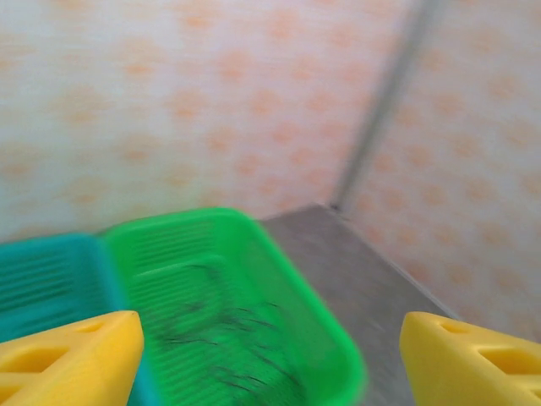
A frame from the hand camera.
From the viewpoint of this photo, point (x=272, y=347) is 513 millimeters away.
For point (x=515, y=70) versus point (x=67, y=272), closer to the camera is point (x=67, y=272).
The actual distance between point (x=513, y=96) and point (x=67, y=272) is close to 797 millimeters.
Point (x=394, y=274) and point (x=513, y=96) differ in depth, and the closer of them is point (x=513, y=96).
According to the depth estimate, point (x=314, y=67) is 602 millimeters from the camera.
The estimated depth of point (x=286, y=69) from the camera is 567 millimeters.
